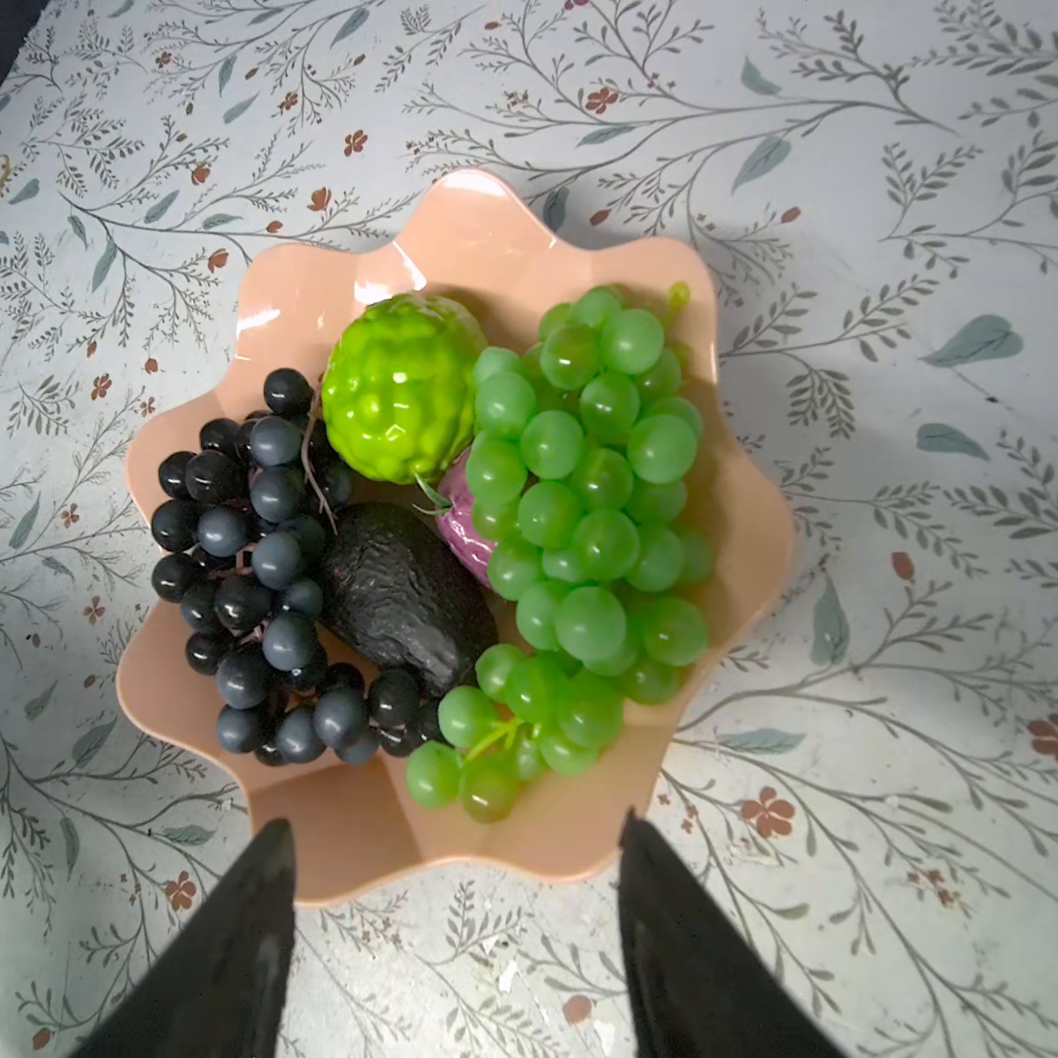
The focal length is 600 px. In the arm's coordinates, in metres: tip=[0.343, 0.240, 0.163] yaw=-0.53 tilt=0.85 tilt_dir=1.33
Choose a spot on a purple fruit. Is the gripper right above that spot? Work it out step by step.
Purple fruit: pixel (461, 544)
Spot straight below the gripper: (552, 798)
Gap right in the picture: about -0.029 m
Gap up in the picture: about 0.078 m
Picture right, in the arm's axes = (cos(yaw), sin(yaw)) = (cos(-0.53), sin(-0.53)) = (0.863, -0.506)
Picture up, in the arm's axes = (-sin(yaw), cos(yaw)) = (0.506, 0.863)
Move = gap right * picture right + gap up * picture up = -0.029 * (0.863, -0.506) + 0.078 * (0.506, 0.863) = (0.014, 0.082) m
New position = tip + move = (0.343, 0.240) + (0.014, 0.082) = (0.357, 0.322) m
Length of the move = sqrt(0.014^2 + 0.082^2) = 0.083 m
Lined up (within 0.02 m)? 0.083 >= 0.02, so no
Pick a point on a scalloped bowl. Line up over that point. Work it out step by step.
Scalloped bowl: pixel (470, 204)
Spot straight below the gripper: (552, 798)
Gap right in the picture: about -0.019 m
Gap up in the picture: about 0.208 m
Picture right, in the arm's axes = (cos(yaw), sin(yaw)) = (cos(-0.53), sin(-0.53)) = (0.863, -0.506)
Picture up, in the arm's axes = (-sin(yaw), cos(yaw)) = (0.506, 0.863)
Move = gap right * picture right + gap up * picture up = -0.019 * (0.863, -0.506) + 0.208 * (0.506, 0.863) = (0.089, 0.189) m
New position = tip + move = (0.343, 0.240) + (0.089, 0.189) = (0.432, 0.429) m
Length of the move = sqrt(0.089^2 + 0.189^2) = 0.209 m
Already lined up (within 0.02 m)? 0.209 >= 0.02, so no
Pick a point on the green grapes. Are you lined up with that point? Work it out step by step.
Green grapes: pixel (598, 513)
Spot straight below the gripper: (552, 798)
Gap right in the picture: about 0.023 m
Gap up in the picture: about 0.071 m
Picture right, in the arm's axes = (cos(yaw), sin(yaw)) = (cos(-0.53), sin(-0.53)) = (0.863, -0.506)
Picture up, in the arm's axes = (-sin(yaw), cos(yaw)) = (0.506, 0.863)
Move = gap right * picture right + gap up * picture up = 0.023 * (0.863, -0.506) + 0.071 * (0.506, 0.863) = (0.056, 0.050) m
New position = tip + move = (0.343, 0.240) + (0.056, 0.050) = (0.399, 0.290) m
Length of the move = sqrt(0.056^2 + 0.050^2) = 0.075 m
Lined up (within 0.02 m)? 0.075 >= 0.02, so no
